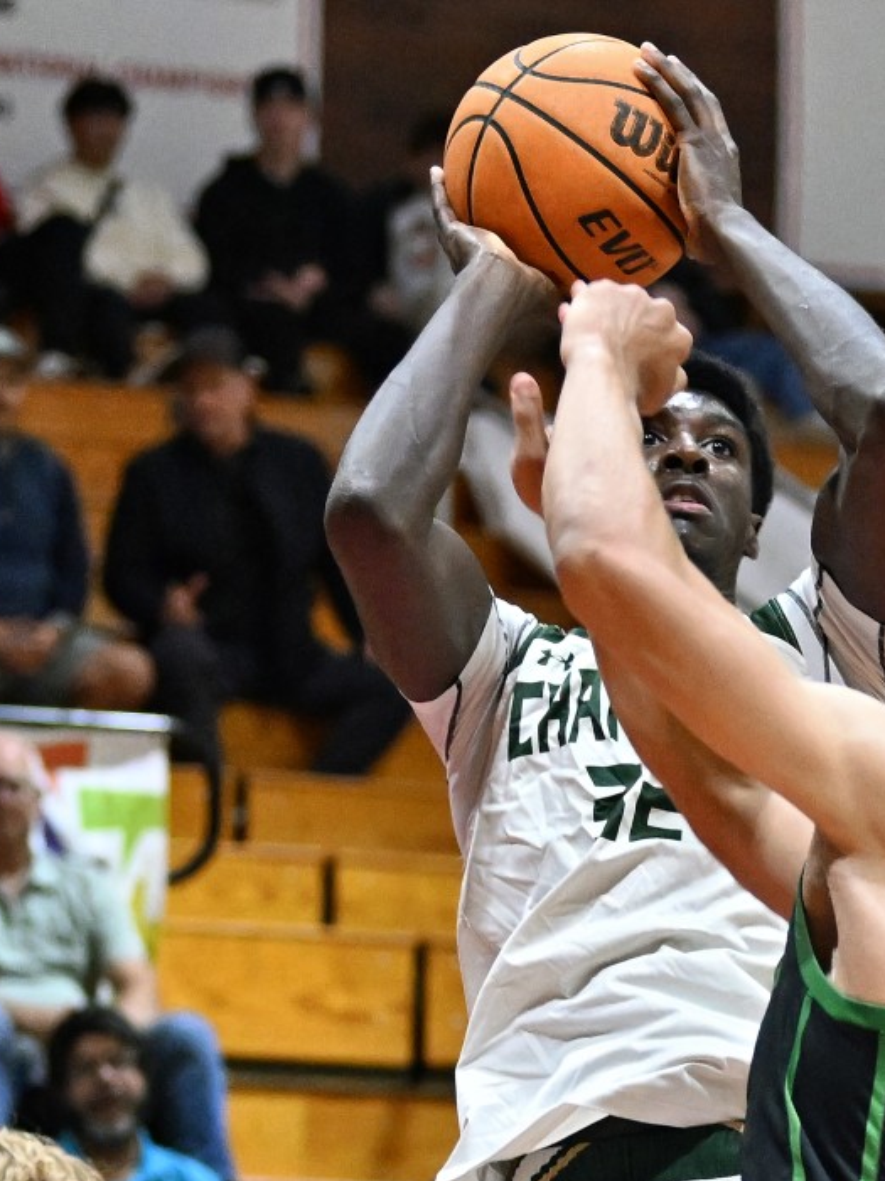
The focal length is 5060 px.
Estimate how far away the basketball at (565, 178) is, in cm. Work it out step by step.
Edge pixels: (565, 33), (565, 291)
Real size ≈ 28.9 cm
Size in pixels = 291 − 33 = 258 px
Depth = focal length × real size ÷ size in pixels = 5060 × 28.9 ÷ 258 = 566.8 cm
